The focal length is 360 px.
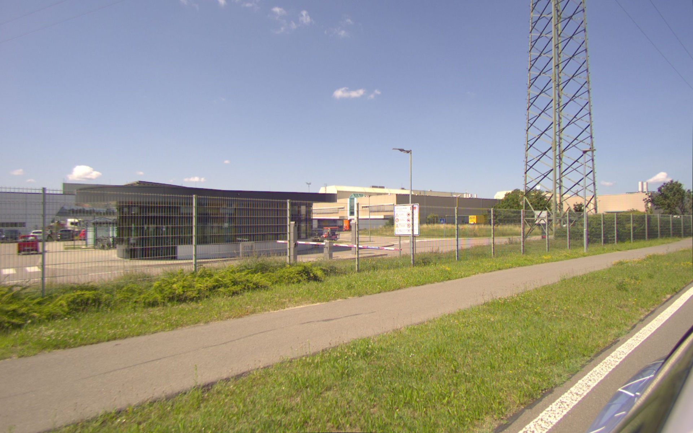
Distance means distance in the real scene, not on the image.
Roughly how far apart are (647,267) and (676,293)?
4075 millimetres

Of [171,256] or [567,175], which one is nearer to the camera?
[171,256]

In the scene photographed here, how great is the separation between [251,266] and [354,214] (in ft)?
11.6

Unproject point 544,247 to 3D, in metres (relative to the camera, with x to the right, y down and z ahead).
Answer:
(10.60, 1.76, 18.71)

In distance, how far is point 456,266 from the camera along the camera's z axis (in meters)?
11.7

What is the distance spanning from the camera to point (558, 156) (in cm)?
2805

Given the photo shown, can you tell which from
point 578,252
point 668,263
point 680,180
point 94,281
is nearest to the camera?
point 94,281

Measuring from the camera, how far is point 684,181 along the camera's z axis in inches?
1345

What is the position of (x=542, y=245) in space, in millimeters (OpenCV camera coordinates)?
(10876, 1706, 19452)

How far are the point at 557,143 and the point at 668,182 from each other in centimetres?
1764

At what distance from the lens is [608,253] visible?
55.5ft

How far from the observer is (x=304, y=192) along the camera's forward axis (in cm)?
2906

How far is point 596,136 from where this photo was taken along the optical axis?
28373 mm

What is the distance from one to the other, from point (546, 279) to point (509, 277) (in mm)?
1013

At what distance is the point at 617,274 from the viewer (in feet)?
31.5

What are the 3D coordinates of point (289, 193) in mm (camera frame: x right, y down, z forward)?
(-4055, -1437, 27855)

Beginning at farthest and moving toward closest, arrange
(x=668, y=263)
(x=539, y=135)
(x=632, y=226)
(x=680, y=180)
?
(x=680, y=180), (x=539, y=135), (x=632, y=226), (x=668, y=263)

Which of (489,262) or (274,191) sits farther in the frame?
(274,191)

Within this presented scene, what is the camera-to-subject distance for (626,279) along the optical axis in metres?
8.58

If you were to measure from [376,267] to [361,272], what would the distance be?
106cm

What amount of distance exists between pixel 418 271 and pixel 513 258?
206 inches

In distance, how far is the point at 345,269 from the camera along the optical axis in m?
10.8

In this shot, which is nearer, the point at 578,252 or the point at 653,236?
the point at 578,252
